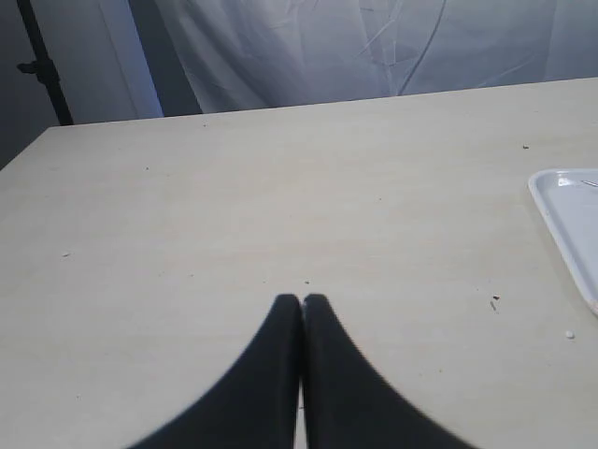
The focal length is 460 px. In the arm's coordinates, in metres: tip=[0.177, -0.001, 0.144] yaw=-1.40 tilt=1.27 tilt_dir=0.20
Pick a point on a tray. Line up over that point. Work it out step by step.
Tray: at (565, 201)
Spot straight below the gripper: below the picture
Offset right in the picture ≈ 0.224 m
Offset up in the picture ≈ 0.255 m
Picture right, in the arm's axes = (cos(yaw), sin(yaw)) = (cos(-1.40), sin(-1.40)) = (0.170, -0.985)
Picture up, in the arm's axes = (-sin(yaw), cos(yaw)) = (0.985, 0.170)
Move = offset right × picture right + offset up × picture up = 0.224 × (0.170, -0.985) + 0.255 × (0.985, 0.170) = (0.289, -0.177) m
New position = tip + move = (0.177, -0.001) + (0.289, -0.177) = (0.466, -0.178) m
Length of the move = √(0.289² + (-0.177)²) = 0.339 m
Already lined up (within 0.02 m)? 0.339 ≥ 0.02, so no
